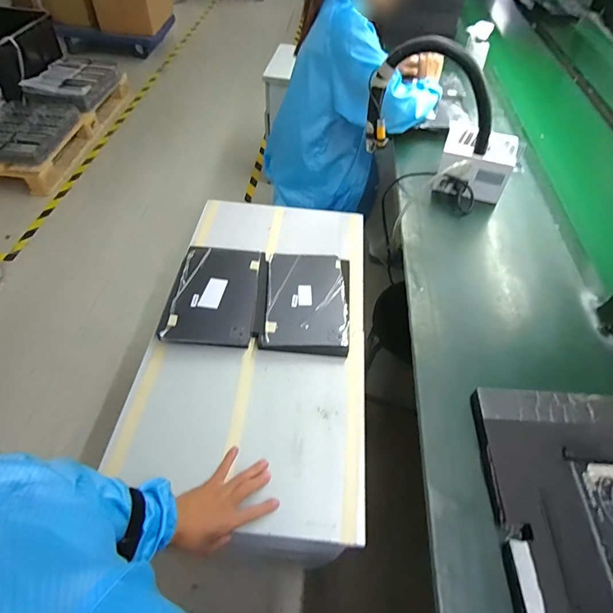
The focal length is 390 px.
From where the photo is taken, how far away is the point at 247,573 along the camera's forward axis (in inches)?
39.99

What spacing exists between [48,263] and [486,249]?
5.311 ft

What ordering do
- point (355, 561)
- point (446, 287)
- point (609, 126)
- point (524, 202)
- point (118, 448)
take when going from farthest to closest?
point (609, 126)
point (355, 561)
point (524, 202)
point (446, 287)
point (118, 448)

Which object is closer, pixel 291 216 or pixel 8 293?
pixel 291 216

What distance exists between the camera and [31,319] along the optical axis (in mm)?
1418

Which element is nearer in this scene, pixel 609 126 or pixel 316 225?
pixel 316 225

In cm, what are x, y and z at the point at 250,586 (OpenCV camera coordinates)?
(-14.4, 71.9, 100.4)

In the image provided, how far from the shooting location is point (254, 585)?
3.304 feet

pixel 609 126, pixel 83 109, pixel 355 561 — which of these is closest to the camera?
pixel 355 561

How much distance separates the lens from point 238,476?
625 millimetres

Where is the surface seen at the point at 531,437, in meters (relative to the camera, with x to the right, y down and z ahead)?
(0.318, 0.184, 0.553)

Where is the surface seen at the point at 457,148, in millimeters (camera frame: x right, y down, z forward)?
(341, -358, 888)

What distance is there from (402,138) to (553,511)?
0.953 meters

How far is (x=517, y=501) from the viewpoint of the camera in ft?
1.664

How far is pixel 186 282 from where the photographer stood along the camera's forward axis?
84.6cm

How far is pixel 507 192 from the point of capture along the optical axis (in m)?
0.936

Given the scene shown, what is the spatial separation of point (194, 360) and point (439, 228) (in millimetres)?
610

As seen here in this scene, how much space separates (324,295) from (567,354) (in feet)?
1.511

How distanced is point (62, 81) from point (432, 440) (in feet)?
8.370

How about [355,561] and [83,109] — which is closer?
[355,561]

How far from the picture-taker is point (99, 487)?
18.04 inches

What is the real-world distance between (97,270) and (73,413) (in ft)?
2.025

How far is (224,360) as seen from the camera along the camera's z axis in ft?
2.506
